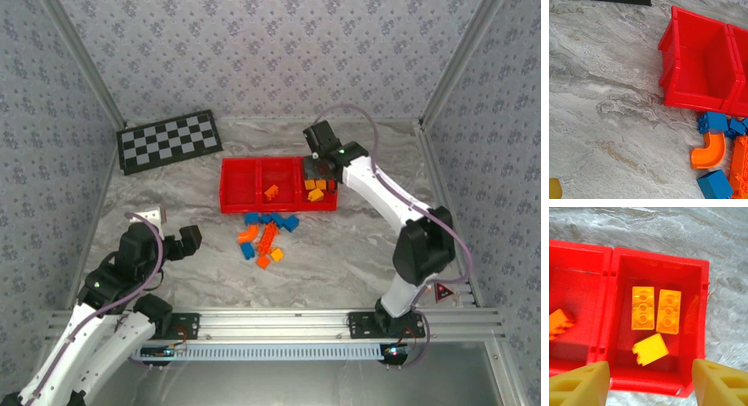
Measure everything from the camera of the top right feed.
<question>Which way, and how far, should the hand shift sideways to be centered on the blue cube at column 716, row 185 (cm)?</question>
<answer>right by 9.1cm</answer>
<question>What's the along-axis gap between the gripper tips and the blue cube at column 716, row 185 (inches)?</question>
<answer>5.6in</answer>
